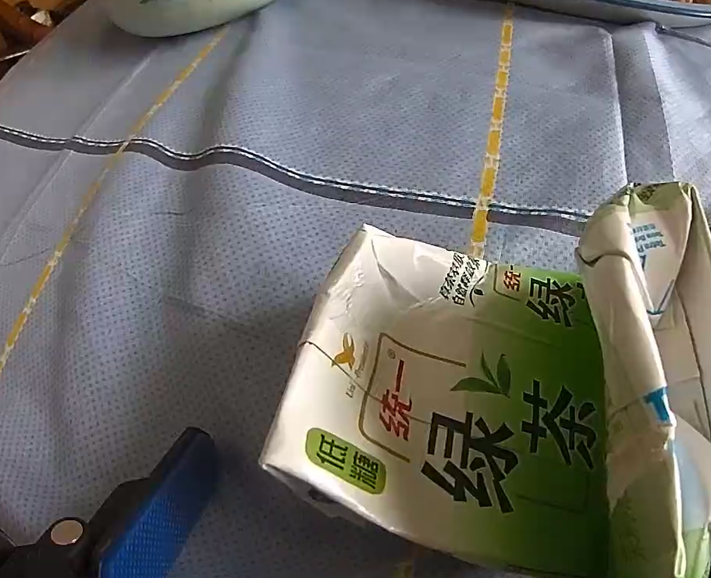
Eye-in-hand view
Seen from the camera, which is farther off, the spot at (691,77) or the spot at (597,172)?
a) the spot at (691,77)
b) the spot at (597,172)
a) the spot at (691,77)
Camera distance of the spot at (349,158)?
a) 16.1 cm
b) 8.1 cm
a) 16.1 cm
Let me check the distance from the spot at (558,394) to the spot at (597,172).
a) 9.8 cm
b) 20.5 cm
a) 9.8 cm
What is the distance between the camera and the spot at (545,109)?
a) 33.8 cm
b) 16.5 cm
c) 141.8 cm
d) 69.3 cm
b) 16.5 cm
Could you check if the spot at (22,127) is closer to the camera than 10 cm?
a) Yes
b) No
b) No
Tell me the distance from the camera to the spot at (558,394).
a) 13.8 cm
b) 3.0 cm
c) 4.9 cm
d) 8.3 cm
d) 8.3 cm
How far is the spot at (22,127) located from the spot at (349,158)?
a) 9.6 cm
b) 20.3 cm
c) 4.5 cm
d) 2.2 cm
b) 20.3 cm
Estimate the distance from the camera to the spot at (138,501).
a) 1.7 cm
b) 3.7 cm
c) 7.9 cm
c) 7.9 cm
